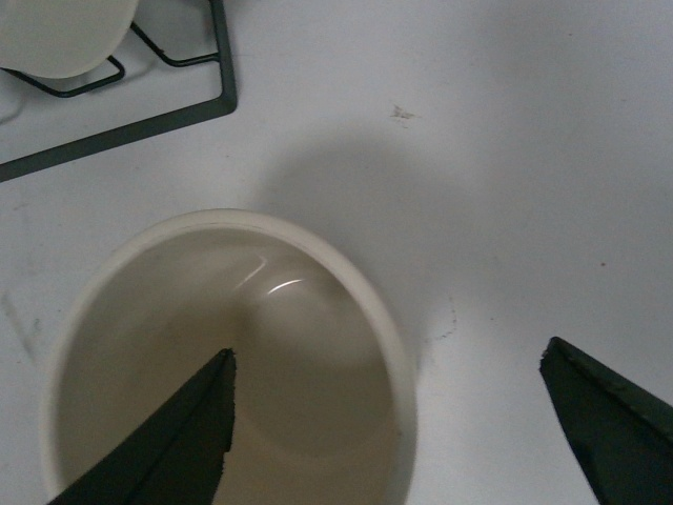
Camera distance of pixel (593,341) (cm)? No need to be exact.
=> 16 cm
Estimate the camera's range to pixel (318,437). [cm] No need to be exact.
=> 17 cm
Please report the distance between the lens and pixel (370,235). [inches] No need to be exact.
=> 7 in
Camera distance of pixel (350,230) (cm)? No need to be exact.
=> 18 cm
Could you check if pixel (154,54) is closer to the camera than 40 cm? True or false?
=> True
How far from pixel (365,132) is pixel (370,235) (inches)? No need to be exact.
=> 2 in
